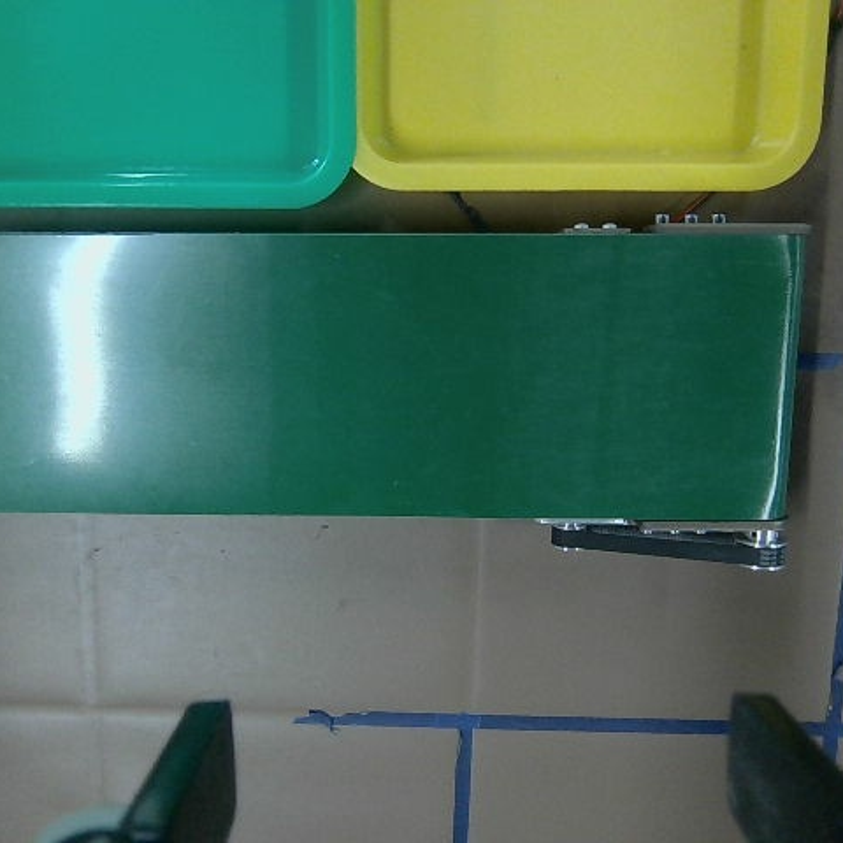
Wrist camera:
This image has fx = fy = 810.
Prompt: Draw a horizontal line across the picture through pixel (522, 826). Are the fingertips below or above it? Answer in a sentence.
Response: The fingertips appear above pixel (522, 826) in the picture.

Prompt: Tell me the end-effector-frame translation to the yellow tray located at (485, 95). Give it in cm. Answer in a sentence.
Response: 2.6 cm right, 21.6 cm up and 32.5 cm forward to get there.

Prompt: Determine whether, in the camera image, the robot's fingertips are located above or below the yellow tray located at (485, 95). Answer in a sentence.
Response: In the camera image, the robot's fingertips are below the yellow tray located at (485, 95).

